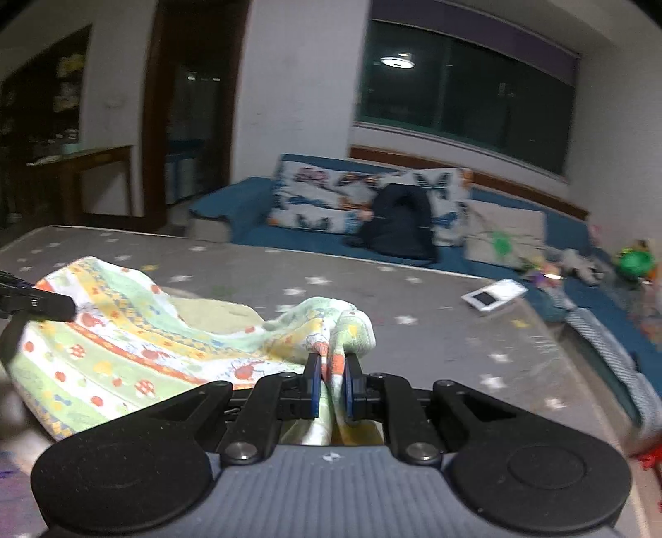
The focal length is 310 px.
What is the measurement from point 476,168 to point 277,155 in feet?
4.950

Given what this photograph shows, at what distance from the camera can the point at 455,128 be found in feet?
7.136

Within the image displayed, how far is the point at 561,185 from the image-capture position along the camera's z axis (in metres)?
2.048

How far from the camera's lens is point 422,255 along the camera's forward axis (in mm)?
1389

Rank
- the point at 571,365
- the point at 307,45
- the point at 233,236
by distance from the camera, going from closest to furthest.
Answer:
the point at 571,365, the point at 233,236, the point at 307,45

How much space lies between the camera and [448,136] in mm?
2205

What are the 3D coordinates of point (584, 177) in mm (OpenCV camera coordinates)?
(2105, -921, 1794)

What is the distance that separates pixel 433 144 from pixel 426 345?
216.9 cm

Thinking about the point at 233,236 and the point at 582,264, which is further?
the point at 582,264

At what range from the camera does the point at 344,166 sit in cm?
169.3

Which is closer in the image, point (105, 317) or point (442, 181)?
point (105, 317)

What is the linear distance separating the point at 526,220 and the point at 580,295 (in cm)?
57.5

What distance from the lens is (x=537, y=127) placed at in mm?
1986

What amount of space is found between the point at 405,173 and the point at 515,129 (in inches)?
56.66

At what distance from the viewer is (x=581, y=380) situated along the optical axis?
0.990 ft

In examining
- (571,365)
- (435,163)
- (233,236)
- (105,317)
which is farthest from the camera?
(435,163)

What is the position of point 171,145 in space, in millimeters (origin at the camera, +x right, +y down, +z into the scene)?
(-1591, -1394, 2475)

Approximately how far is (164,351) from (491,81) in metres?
2.880

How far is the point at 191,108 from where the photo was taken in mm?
3209

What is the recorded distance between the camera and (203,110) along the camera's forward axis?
3240 millimetres

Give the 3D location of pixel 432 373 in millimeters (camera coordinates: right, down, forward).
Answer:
(107, 92, 309)

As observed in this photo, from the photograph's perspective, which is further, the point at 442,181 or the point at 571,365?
the point at 442,181

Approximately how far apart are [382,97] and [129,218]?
2329 mm
